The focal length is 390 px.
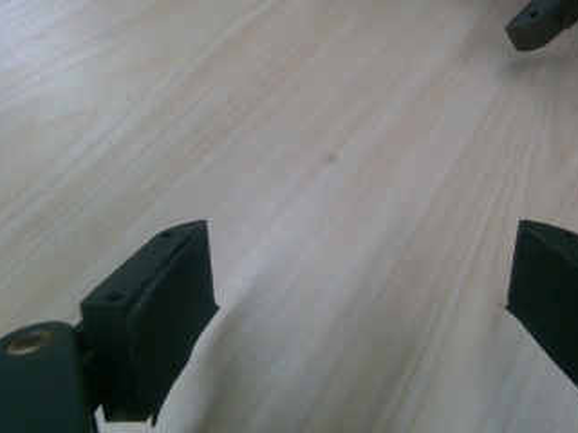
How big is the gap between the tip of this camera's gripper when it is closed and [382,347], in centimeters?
3.7

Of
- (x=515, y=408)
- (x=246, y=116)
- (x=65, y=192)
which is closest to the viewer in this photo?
(x=515, y=408)

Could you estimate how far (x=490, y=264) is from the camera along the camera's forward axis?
5.38 inches

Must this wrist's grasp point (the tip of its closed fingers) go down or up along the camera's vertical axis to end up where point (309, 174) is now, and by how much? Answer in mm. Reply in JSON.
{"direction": "up", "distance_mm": 24}

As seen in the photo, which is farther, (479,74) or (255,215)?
(479,74)

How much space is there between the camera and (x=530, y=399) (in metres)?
0.115

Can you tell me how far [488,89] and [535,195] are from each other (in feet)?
0.198

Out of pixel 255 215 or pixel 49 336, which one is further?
pixel 255 215

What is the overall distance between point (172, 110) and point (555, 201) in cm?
16.1

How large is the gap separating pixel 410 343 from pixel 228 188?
0.275 feet

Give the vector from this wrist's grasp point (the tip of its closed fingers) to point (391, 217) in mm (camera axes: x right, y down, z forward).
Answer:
(19, -7, 32)

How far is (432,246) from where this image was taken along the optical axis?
0.457 feet

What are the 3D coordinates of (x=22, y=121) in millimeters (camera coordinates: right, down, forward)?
(-102, -37, 159)

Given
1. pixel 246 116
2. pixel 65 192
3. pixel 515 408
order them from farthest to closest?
1. pixel 246 116
2. pixel 65 192
3. pixel 515 408

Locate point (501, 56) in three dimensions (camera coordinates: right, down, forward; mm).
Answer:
(110, -83, 193)

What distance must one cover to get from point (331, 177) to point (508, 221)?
71 millimetres

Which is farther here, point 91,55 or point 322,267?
point 91,55

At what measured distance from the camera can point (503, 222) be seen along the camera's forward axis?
5.72 inches

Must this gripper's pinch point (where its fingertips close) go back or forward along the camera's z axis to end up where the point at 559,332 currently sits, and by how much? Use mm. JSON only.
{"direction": "back", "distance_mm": 35}

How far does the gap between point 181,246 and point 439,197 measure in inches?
4.15

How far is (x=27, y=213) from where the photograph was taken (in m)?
0.140

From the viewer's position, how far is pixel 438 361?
12.0cm

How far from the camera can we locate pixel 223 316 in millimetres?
125

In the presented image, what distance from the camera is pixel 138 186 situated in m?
0.147

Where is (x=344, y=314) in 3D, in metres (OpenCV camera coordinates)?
(0.018, 0.032, 0.127)

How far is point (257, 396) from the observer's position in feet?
0.376

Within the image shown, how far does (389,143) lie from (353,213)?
0.127ft
